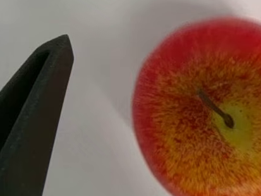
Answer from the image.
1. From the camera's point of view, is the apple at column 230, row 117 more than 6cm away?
yes
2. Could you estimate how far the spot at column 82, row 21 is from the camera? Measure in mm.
243mm
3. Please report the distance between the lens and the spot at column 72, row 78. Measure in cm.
24cm
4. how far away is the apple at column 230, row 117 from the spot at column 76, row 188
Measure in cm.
12cm
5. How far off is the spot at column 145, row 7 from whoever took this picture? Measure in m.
0.23m
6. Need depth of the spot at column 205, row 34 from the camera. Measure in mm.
156mm
